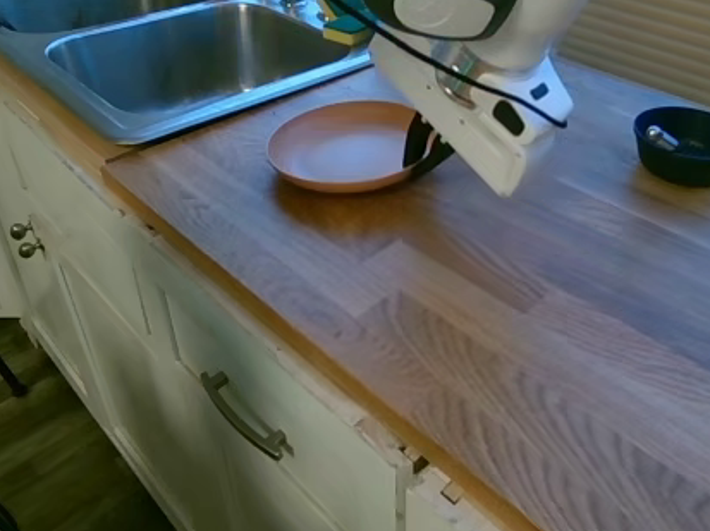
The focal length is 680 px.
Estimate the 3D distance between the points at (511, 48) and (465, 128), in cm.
11.0
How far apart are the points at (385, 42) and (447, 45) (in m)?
0.100
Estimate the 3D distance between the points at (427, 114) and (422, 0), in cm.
19.0
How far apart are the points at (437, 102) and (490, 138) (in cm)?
6.1
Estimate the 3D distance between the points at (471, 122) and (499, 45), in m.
0.102
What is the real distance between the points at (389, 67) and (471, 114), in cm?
9.8
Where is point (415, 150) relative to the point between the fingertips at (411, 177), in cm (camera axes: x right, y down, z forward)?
0.3, -2.8, -4.1
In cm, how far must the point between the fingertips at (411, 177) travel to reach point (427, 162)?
5.1
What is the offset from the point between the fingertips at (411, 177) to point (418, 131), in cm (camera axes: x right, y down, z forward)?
0.6, -4.6, -5.8
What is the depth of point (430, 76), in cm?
60.9
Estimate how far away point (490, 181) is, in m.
0.610
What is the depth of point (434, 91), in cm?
61.1
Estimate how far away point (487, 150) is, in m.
0.596
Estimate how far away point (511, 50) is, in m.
0.513
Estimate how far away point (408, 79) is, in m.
0.628
